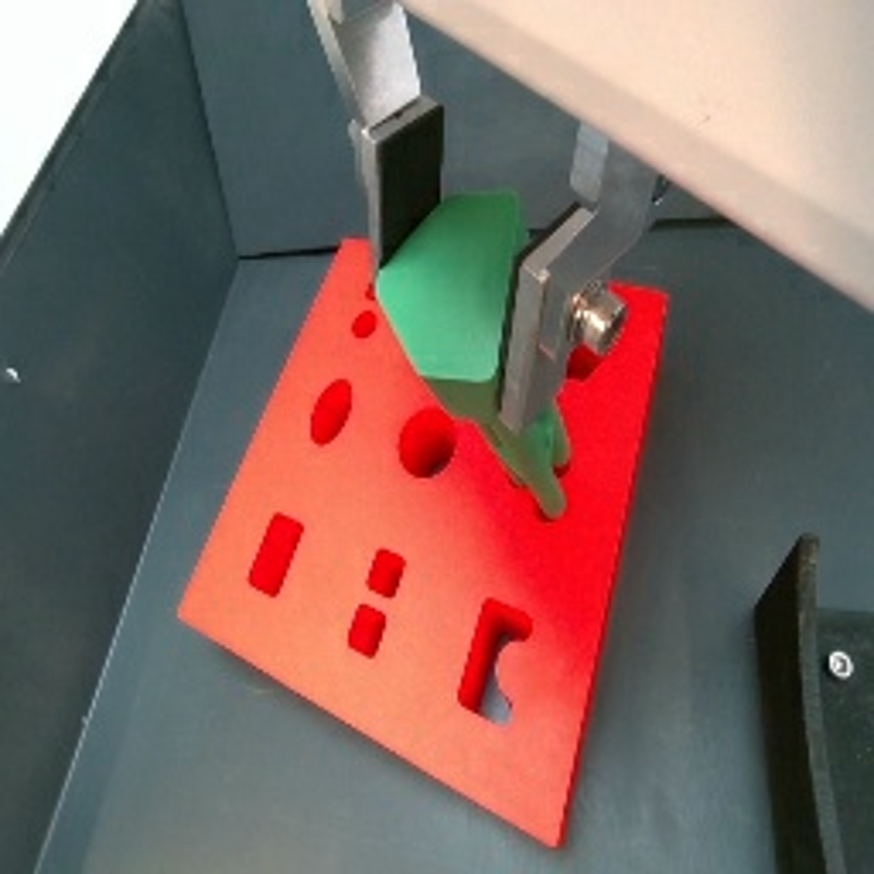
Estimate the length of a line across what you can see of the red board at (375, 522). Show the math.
Actual span ≈ 22.8 cm
Opposite edges: (231, 494), (613, 570)
Apparent span = √((613 - 231)² + (570 - 494)²) = 389 px
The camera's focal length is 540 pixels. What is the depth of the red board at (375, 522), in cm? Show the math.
Depth = focal length × actual span / apparent span = 540 × 22.8 / 389 = 31.7 cm
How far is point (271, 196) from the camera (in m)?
0.475
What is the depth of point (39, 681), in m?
0.341
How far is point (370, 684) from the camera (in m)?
0.269
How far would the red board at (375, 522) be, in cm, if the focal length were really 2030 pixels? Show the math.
Depth = focal length × actual span / apparent span = 2030 × 22.8 / 389 = 119.0 cm
